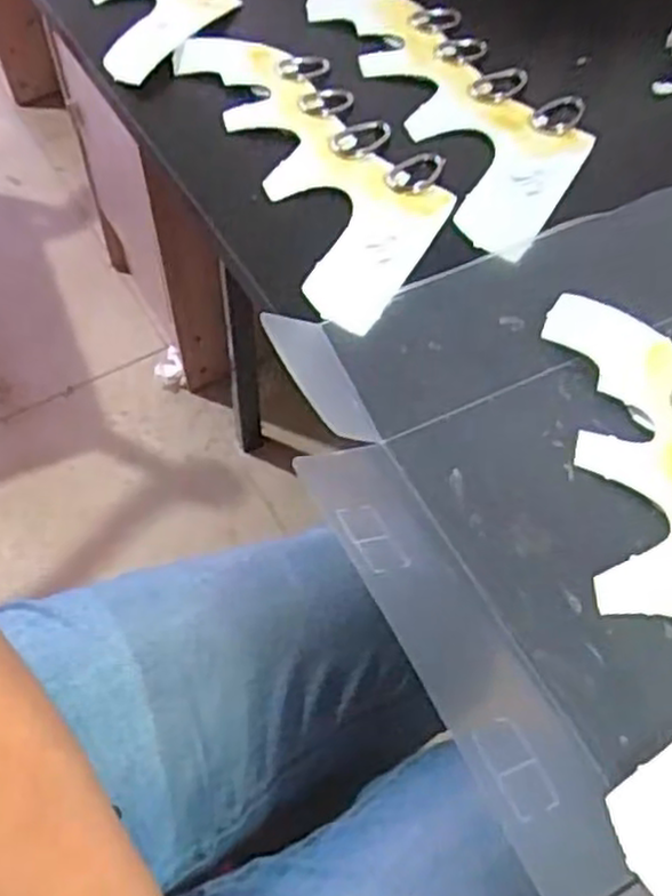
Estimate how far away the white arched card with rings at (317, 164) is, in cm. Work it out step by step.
Endpoints: (183, 43), (408, 278)
Real span: about 15.9 cm
Span in pixels = sqrt((408 - 183)^2 + (278 - 43)^2) = 325 px
Focal length: about 830 px
Depth = focal length * real span / span in pixels = 830 * 15.9 / 325 = 40.6 cm
